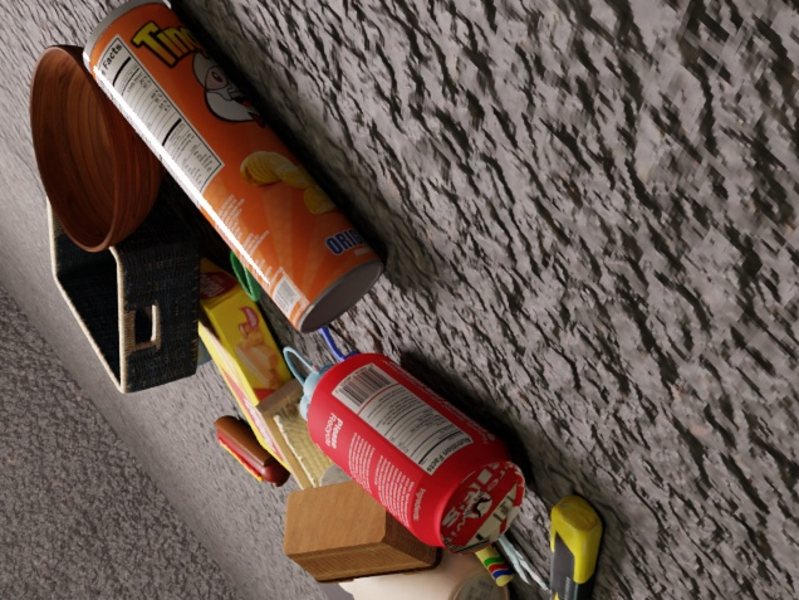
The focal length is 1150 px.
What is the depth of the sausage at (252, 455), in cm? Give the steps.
Edges: (217, 418), (283, 484)
Real span: about 10.7 cm
Span in the image = sqrt((283 - 217)^2 + (484 - 418)^2) = 93 px
Depth = focal length * real span / span in the image = 1150 * 10.7 / 93 = 132.3 cm
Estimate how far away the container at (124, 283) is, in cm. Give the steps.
Edges: (159, 198), (158, 387)
Real span: about 16.0 cm
Span in the image = sqrt((159 - 158)^2 + (387 - 198)^2) = 189 px
Depth = focal length * real span / span in the image = 1150 * 16.0 / 189 = 97.4 cm
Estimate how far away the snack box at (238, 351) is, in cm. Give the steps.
Edges: (204, 259), (285, 468)
Real span: about 20.0 cm
Span in the image = sqrt((285 - 204)^2 + (468 - 259)^2) = 224 px
Depth = focal length * real span / span in the image = 1150 * 20.0 / 224 = 102.7 cm
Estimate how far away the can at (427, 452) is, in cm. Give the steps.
Edges: (317, 371), (501, 534)
Real span: about 15.0 cm
Span in the image = sqrt((501 - 317)^2 + (534 - 371)^2) = 246 px
Depth = focal length * real span / span in the image = 1150 * 15.0 / 246 = 70.1 cm
